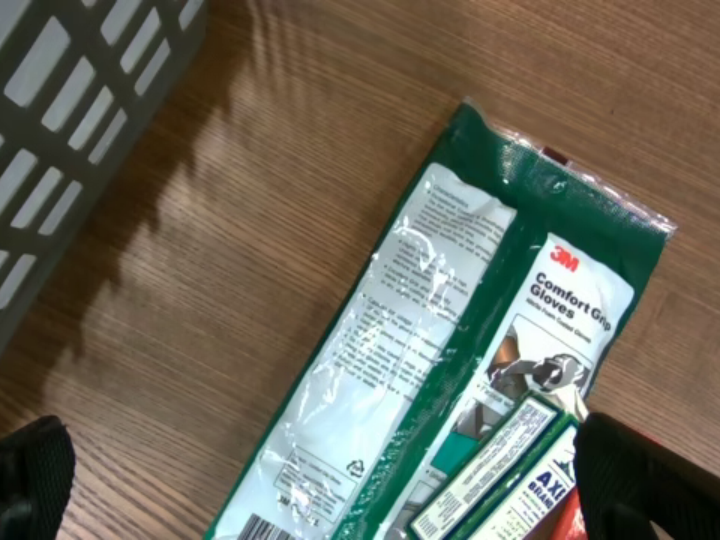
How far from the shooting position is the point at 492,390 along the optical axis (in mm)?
239

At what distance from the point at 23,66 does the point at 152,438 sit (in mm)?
181

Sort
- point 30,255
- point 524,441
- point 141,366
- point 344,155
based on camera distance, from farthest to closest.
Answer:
point 344,155, point 141,366, point 524,441, point 30,255

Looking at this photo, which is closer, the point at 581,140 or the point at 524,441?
the point at 524,441

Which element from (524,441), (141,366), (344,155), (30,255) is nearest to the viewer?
(30,255)

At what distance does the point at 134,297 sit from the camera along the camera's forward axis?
24.7 cm

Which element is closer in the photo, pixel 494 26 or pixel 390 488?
pixel 390 488

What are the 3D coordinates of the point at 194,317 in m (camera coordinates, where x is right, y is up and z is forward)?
(-0.087, -0.025, 0.249)

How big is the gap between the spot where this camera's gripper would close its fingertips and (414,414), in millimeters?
146

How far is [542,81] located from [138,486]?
1.010 ft

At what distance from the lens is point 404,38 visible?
27.7 centimetres

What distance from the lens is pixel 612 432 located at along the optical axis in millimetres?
83

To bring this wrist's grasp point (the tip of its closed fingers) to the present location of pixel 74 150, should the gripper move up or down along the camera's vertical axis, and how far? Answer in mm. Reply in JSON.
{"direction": "up", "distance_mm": 80}

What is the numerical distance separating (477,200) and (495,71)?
82mm

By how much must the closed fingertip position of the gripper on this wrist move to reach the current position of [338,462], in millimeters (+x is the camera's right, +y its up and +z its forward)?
(-3, -57, 134)

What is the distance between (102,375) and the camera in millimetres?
241

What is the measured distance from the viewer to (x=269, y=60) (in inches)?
10.54

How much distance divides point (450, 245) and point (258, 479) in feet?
0.482

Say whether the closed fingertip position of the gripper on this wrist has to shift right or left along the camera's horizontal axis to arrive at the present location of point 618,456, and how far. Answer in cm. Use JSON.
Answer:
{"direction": "right", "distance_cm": 4.8}

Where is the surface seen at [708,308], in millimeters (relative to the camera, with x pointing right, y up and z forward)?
(190, -21, 277)

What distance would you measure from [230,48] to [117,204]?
106mm

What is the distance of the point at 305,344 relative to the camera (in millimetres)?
253

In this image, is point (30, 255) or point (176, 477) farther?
point (176, 477)

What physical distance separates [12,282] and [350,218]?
0.522ft

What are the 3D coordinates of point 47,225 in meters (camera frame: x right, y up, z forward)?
(-0.130, 0.018, 0.193)

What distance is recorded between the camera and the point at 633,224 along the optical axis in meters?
0.275

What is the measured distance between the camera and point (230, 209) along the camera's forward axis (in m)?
0.257
